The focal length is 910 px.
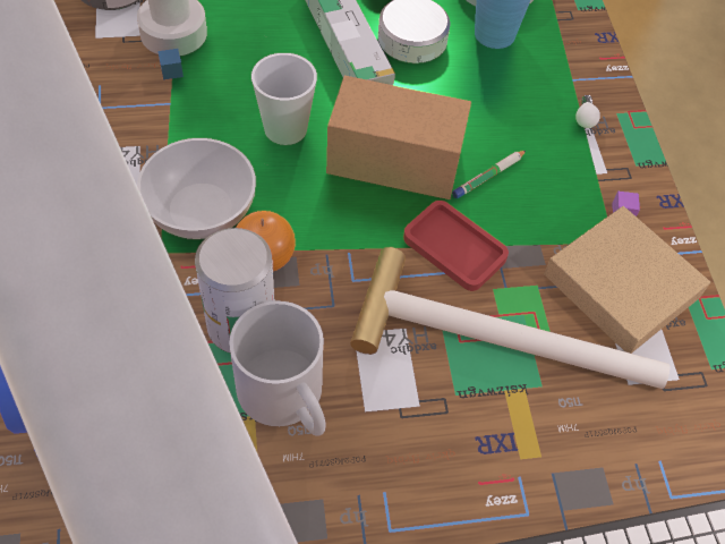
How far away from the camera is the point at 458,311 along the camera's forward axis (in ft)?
2.893

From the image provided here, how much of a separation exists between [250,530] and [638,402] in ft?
2.120

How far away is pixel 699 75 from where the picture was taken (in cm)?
221.7

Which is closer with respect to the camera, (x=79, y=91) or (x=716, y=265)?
(x=79, y=91)

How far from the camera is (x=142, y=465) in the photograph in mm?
288

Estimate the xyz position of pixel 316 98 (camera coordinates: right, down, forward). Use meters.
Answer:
(-0.053, -0.201, 1.056)

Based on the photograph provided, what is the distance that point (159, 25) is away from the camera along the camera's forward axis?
1.057m

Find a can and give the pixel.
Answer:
[232,279]

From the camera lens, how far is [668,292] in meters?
0.898

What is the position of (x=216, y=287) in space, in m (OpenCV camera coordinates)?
(-0.123, 0.013, 0.773)

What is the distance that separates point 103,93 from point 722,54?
1.733 m

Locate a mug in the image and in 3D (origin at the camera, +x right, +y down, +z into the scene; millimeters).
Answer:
(279, 355), at (-79, 79, 870)

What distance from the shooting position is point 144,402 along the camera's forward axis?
29.4cm

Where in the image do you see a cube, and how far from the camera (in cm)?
[170, 64], 104.1 cm

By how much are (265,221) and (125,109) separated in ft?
0.860

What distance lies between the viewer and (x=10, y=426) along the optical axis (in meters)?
0.680

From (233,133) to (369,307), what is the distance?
281mm

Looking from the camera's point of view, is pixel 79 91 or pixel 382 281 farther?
pixel 382 281

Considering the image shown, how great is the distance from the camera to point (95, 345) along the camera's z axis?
0.295 metres

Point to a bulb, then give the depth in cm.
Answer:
(587, 113), 103.2 cm

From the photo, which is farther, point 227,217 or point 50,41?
point 227,217
